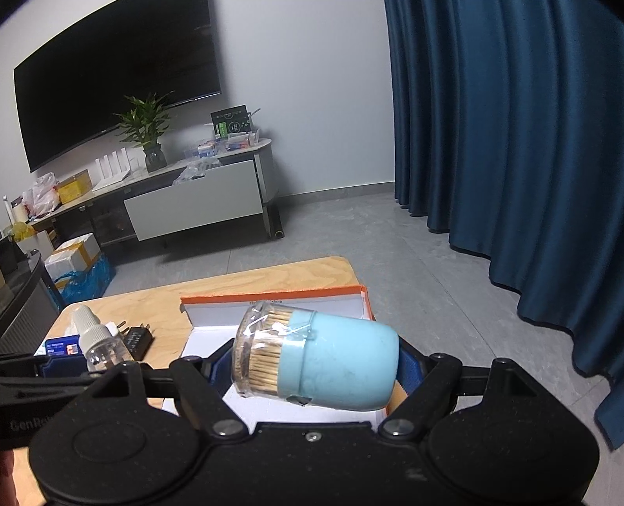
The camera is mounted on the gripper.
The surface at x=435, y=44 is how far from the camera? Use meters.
0.858
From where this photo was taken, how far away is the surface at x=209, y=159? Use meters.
1.121
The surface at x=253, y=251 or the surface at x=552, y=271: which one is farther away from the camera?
surface at x=253, y=251
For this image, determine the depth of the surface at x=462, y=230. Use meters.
1.078
